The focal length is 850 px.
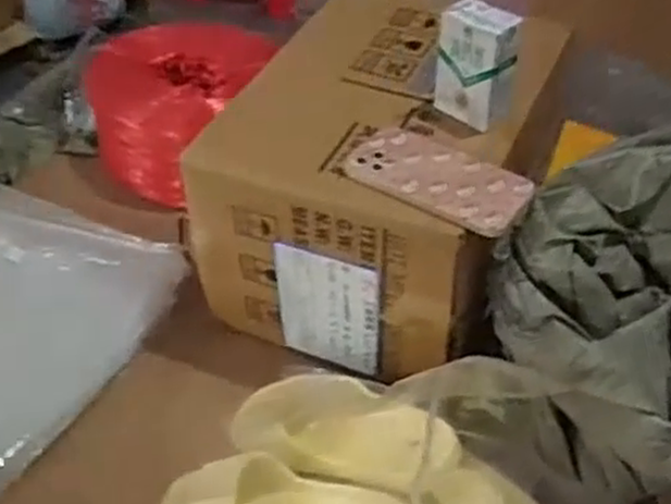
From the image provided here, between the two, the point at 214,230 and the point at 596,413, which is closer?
the point at 596,413

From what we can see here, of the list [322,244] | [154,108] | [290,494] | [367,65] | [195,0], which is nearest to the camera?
[290,494]

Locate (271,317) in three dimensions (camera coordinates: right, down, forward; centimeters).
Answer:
(-6.6, 6.7, 87.9)

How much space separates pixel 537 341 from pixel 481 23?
0.922ft

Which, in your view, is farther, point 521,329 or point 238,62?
point 238,62

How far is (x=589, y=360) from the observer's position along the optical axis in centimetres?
67.7

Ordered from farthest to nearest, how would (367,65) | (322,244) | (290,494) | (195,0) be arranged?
(195,0), (367,65), (322,244), (290,494)

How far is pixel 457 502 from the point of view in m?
0.73

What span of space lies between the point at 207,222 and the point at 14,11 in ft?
5.37

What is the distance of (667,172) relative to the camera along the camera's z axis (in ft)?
2.58

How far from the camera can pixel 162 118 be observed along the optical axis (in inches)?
42.28

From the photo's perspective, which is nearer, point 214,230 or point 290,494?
point 290,494

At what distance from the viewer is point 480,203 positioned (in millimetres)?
710

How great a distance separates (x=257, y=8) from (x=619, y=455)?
206.1cm

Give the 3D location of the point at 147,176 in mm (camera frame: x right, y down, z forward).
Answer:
(-242, -97, 1105)

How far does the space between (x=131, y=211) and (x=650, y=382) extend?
0.74 meters

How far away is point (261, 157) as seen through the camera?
772mm

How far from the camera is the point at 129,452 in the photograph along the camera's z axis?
31.29 inches

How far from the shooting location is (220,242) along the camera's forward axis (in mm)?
839

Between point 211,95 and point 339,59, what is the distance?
10.47 inches

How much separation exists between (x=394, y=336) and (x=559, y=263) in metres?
0.17

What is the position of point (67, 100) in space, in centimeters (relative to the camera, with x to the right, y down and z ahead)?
(-42.2, -23.9, 135.6)

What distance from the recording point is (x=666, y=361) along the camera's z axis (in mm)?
724
